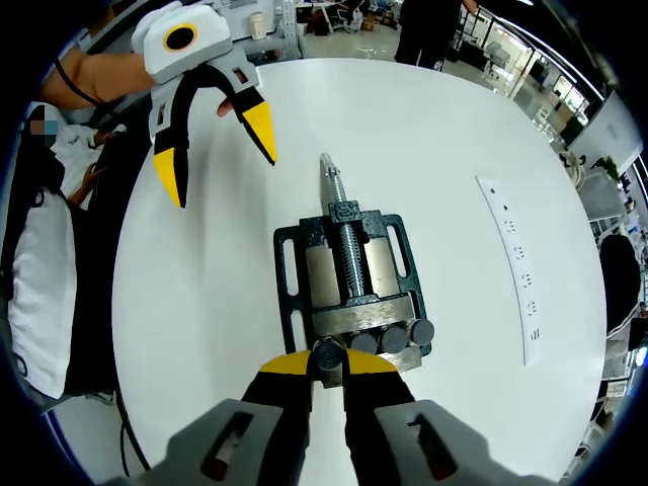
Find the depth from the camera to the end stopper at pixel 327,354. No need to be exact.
Somewhere near 5 inches.
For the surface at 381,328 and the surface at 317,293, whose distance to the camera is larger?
The surface at 317,293 lies farther out.
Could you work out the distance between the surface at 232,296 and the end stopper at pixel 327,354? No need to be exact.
They're about 5 inches apart.
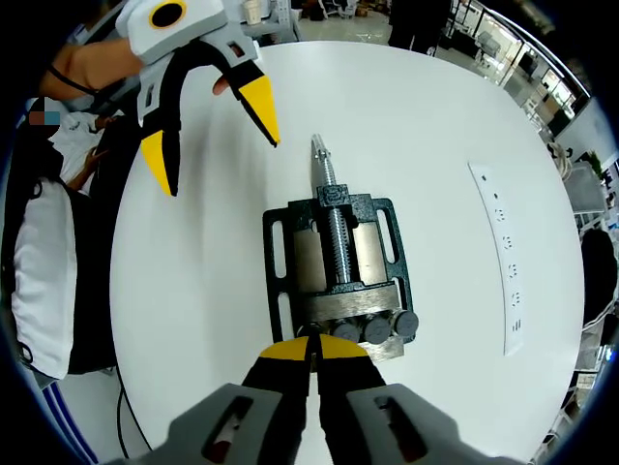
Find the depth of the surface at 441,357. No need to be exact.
Somewhere near 7 inches.
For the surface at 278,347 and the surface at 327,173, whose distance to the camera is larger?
The surface at 327,173 lies farther out.
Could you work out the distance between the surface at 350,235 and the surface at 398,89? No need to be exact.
They're about 12 inches apart.
